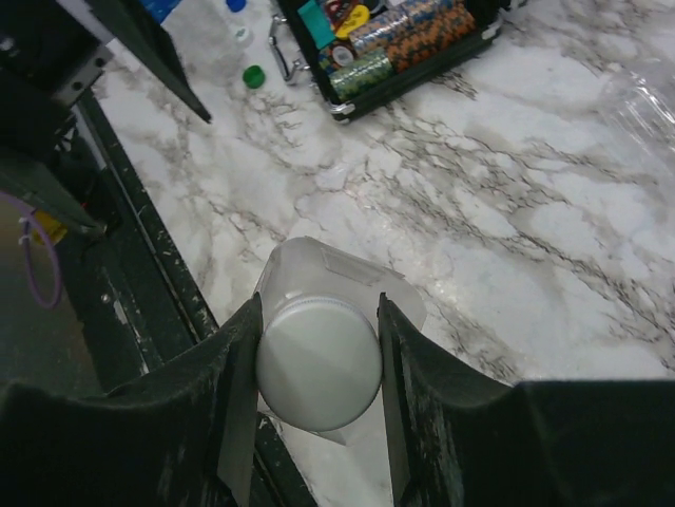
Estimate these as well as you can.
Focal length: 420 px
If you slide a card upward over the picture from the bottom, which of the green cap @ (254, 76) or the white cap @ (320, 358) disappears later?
the green cap
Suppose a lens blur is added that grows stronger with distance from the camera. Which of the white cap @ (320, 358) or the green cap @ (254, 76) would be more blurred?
the green cap
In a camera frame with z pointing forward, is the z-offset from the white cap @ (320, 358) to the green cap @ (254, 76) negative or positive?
positive
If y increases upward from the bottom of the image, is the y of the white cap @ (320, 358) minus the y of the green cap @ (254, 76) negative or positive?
negative
